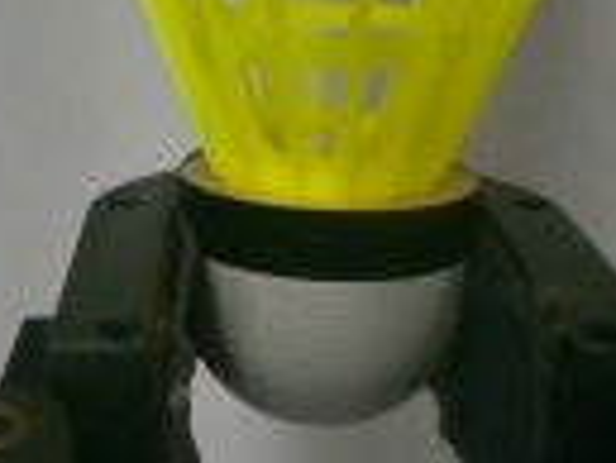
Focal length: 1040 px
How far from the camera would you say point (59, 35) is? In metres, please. 0.202 metres, roughly.
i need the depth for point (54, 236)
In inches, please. I'd estimate 7.7 inches.
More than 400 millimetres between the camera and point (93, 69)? No
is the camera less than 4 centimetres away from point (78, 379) No
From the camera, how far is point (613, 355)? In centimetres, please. Looks like 7.3 centimetres.
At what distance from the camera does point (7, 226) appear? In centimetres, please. Close to 19.4 centimetres.
